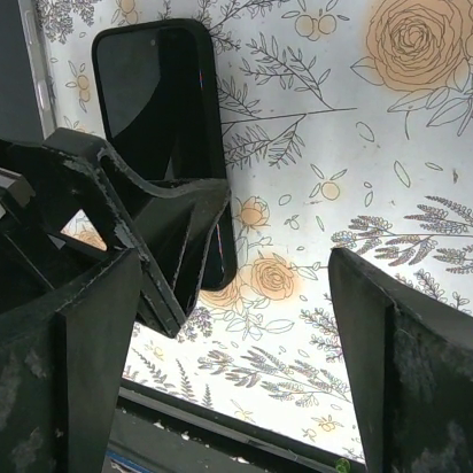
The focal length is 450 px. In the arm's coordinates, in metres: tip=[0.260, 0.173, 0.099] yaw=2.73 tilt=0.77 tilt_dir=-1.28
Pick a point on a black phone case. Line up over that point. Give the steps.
Black phone case: at (204, 47)
Going straight down, the gripper lands at: (329, 194)
Offset right in the image ≈ -0.065 m
Offset up in the image ≈ 0.069 m
Image right, in the arm's axes = (cos(yaw), sin(yaw)) = (cos(2.73), sin(2.73)) = (-0.916, 0.400)
Image up, in the arm's axes = (-sin(yaw), cos(yaw)) = (-0.400, -0.916)
Move = offset right × image right + offset up × image up = -0.065 × (-0.916, 0.400) + 0.069 × (-0.400, -0.916) = (0.032, -0.089) m
Target = tip + move = (0.260, 0.173) + (0.032, -0.089) = (0.292, 0.084) m
Length of the move = √(0.032² + (-0.089)²) = 0.095 m
Lined up to begin with (within 0.02 m)? 0.095 ≥ 0.02, so no
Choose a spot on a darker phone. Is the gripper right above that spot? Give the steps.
Darker phone: at (154, 68)
Going straight down, the gripper lands at: (329, 194)
Offset right in the image ≈ -0.095 m
Offset up in the image ≈ 0.059 m
Image right, in the arm's axes = (cos(yaw), sin(yaw)) = (cos(2.73), sin(2.73)) = (-0.916, 0.400)
Image up, in the arm's axes = (-sin(yaw), cos(yaw)) = (-0.400, -0.916)
Move = offset right × image right + offset up × image up = -0.095 × (-0.916, 0.400) + 0.059 × (-0.400, -0.916) = (0.063, -0.092) m
Target = tip + move = (0.260, 0.173) + (0.063, -0.092) = (0.323, 0.081) m
Length of the move = √(0.063² + (-0.092)²) = 0.112 m
Lined up (within 0.02 m)? 0.112 ≥ 0.02, so no
